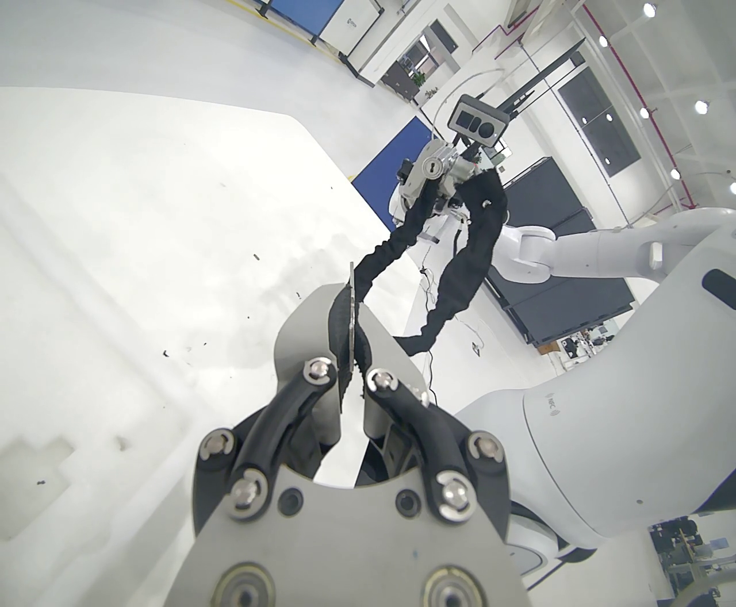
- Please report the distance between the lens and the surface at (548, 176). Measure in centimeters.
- about 339.1 centimeters
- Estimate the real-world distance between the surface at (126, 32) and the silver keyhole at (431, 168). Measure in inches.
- about 85.9 inches
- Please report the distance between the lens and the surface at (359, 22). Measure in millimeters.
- about 4177 millimeters
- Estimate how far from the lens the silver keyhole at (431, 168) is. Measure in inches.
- about 10.5 inches
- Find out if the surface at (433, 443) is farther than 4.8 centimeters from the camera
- yes
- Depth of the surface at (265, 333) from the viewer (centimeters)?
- about 34.2 centimeters
